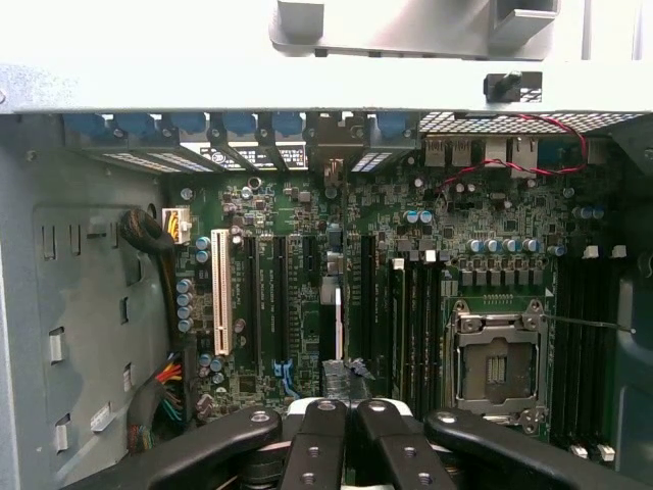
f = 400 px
Input: Say which is nearer to the lens: the gpu located at x=332, y=316 or the motherboard located at x=490, y=225.
Output: gpu
Input: I want to know how far the gpu located at x=332, y=316 is from the motherboard located at x=490, y=225. Measure in centimeters.
Output: 15
Input: How far is the point at x=211, y=136 from where the picture was taken (centimeters)?
Output: 17
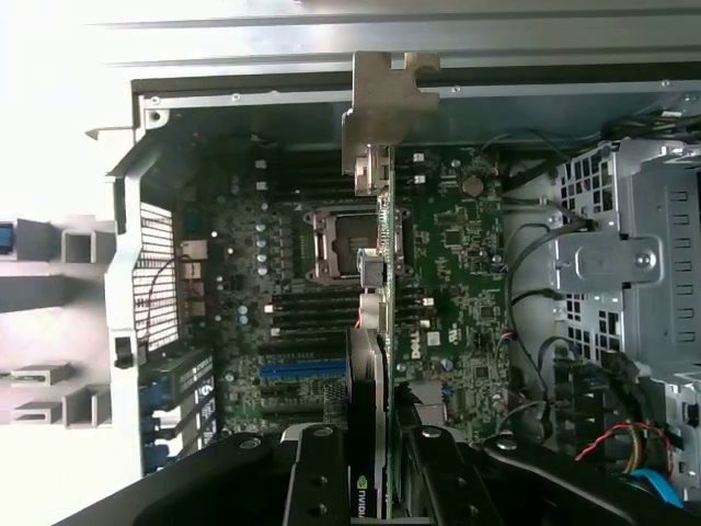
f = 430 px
Input: Say which is nearer to the lens: the silver drive cage located at x=624, y=263 or the green motherboard located at x=461, y=274.
Output: silver drive cage
Input: I want to know how far the point at x=273, y=406 is from the green motherboard located at x=461, y=274. Measure in centimeters.
Output: 22
Input: How far is the point at x=264, y=60 from where the picture was taken (centimeters)?
Output: 43
